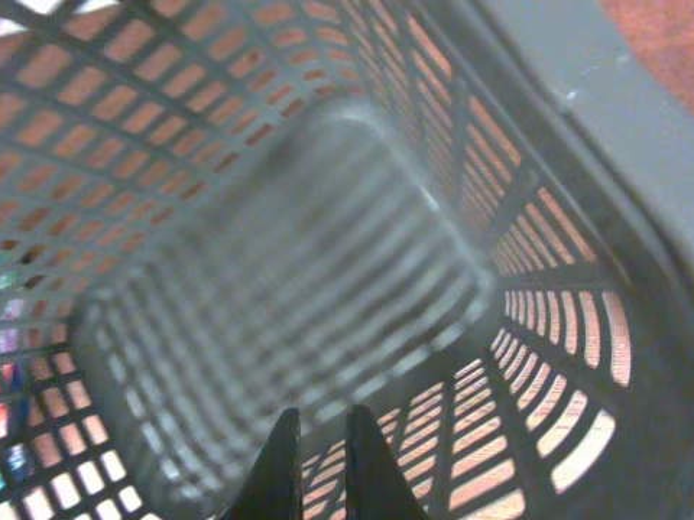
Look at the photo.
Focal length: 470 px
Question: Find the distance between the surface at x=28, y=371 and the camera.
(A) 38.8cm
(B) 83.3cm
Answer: A

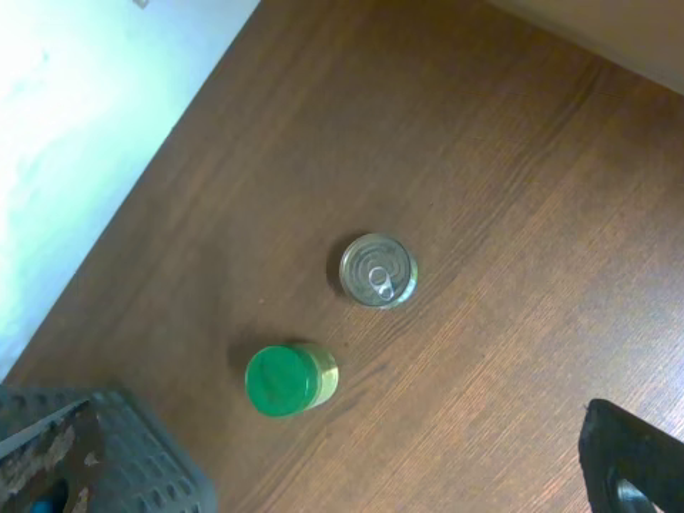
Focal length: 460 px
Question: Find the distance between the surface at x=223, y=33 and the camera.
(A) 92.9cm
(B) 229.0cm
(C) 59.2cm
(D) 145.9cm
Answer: C

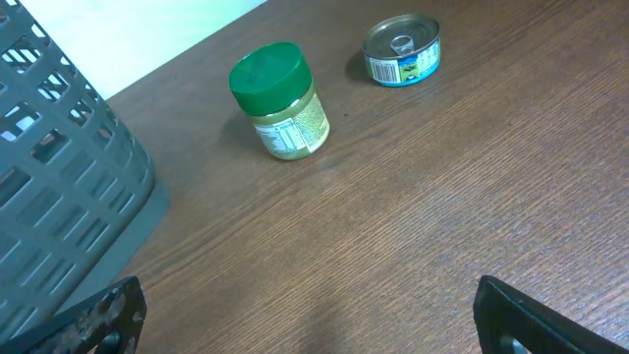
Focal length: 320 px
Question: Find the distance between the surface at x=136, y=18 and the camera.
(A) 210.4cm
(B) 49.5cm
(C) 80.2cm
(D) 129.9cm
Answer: B

